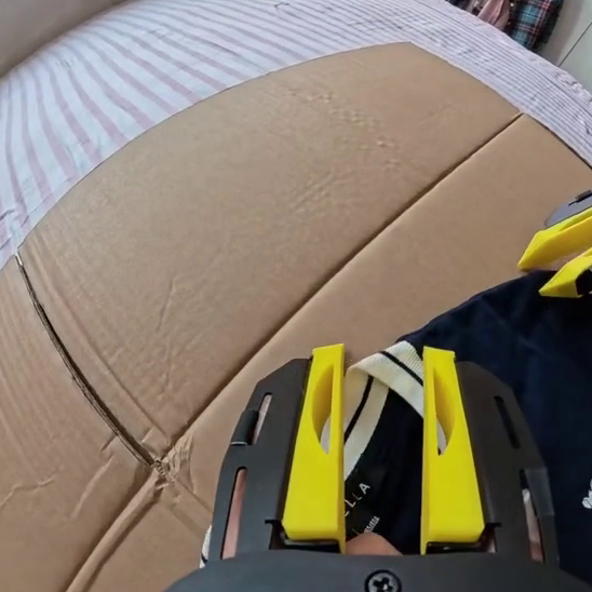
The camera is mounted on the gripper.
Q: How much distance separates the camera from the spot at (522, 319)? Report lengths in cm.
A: It's about 22.0 centimeters away.
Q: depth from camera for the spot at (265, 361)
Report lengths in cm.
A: It's roughly 21.9 centimeters from the lens.
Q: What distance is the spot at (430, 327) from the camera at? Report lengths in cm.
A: Looks like 21.8 centimeters.
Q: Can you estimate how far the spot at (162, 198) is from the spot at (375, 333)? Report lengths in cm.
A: I'd say 23.5 centimeters.
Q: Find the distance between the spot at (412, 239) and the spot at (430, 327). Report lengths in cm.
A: ~9.3 centimeters
